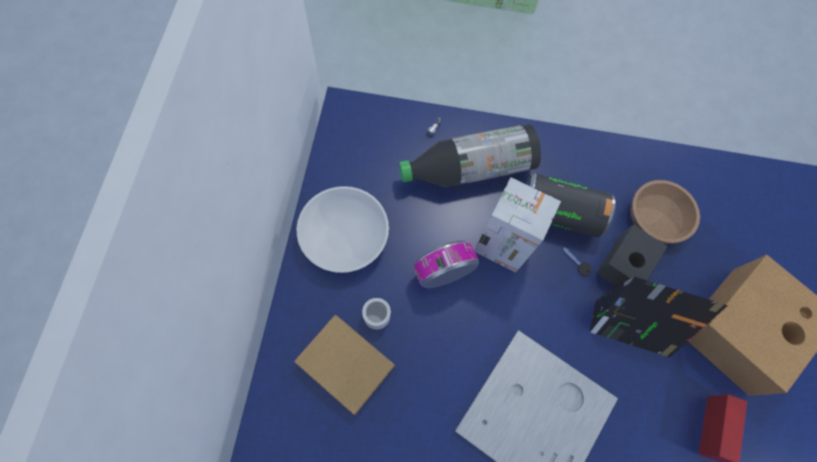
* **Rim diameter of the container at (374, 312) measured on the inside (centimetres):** 2.9 cm
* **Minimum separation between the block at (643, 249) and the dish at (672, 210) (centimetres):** 1.2 cm
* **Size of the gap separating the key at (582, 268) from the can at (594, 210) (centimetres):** 2.8 cm
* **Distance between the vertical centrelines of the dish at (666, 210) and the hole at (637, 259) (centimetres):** 10.6 cm
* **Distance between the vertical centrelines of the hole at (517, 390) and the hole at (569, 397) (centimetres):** 7.0 cm
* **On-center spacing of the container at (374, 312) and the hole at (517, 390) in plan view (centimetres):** 21.2 cm
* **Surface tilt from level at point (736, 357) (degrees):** 90°
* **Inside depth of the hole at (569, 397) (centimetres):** 0.6 cm
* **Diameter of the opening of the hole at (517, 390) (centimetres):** 1.6 cm
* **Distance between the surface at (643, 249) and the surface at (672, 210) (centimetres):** 11.9 cm
